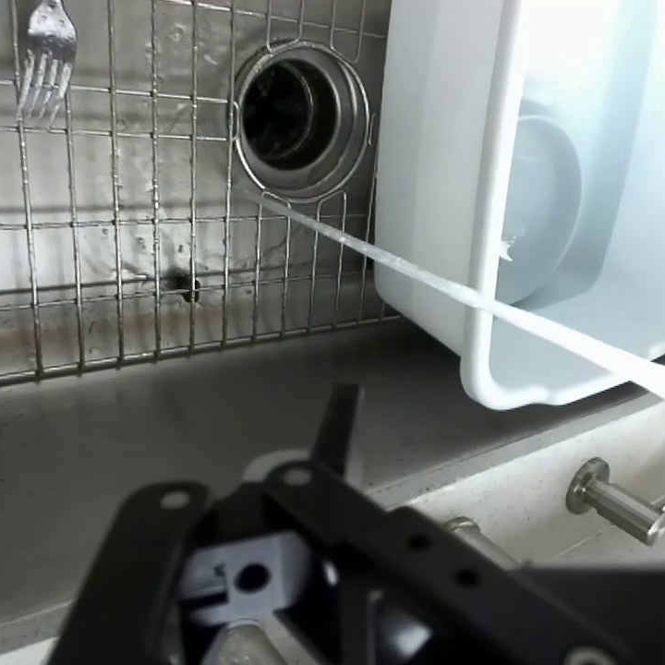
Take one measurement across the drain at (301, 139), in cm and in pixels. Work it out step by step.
True span: about 12.3 cm
Edge pixels: (300, 201), (304, 42)
Span in pixels = sqrt((304 - 300)^2 + (201 - 42)^2) = 159 px
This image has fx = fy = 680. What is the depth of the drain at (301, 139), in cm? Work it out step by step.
Distance from the camera = focal length * true span / span in pixels = 680 * 12.3 / 159 = 52.6 cm
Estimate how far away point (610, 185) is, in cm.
66.8
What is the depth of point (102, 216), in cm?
46.2
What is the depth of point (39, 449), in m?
0.41
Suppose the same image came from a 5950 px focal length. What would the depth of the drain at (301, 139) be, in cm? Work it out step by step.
Distance from the camera = focal length * true span / span in pixels = 5950 * 12.3 / 159 = 460.3 cm
